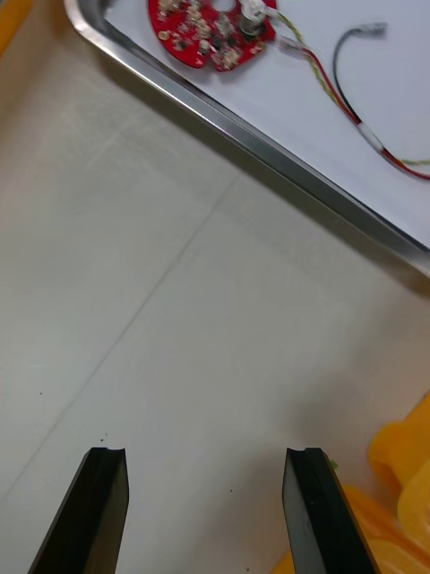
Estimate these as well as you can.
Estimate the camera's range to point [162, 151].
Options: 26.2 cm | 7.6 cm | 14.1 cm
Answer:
26.2 cm
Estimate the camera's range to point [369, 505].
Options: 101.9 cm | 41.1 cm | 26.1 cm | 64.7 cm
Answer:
26.1 cm
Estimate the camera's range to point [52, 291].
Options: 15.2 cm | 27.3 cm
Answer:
27.3 cm
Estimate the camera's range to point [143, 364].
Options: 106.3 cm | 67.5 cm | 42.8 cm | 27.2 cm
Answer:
27.2 cm
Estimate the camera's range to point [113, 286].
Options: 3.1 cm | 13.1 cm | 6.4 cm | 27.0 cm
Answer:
27.0 cm
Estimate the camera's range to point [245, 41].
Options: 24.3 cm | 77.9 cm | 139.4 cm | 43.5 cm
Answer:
24.3 cm
